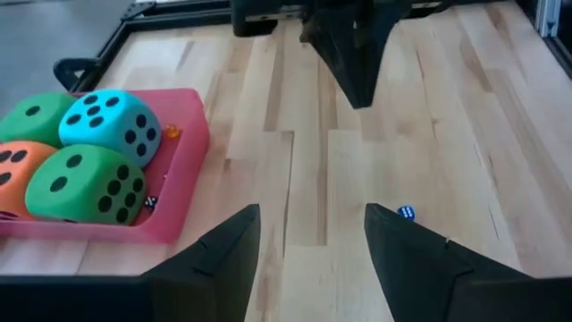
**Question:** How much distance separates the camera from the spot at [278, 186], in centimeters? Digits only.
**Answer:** 34.3

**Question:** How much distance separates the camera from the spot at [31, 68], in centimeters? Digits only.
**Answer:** 219.1

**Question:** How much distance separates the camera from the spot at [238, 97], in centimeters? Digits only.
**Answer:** 43.9

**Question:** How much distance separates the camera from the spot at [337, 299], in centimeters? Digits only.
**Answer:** 26.7

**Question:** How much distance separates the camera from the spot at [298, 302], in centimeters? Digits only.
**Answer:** 27.0

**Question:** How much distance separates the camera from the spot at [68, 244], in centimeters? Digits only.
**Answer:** 33.4

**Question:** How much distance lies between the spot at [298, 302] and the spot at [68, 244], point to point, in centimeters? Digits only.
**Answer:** 27.7

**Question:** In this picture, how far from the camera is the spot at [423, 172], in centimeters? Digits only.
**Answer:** 33.0

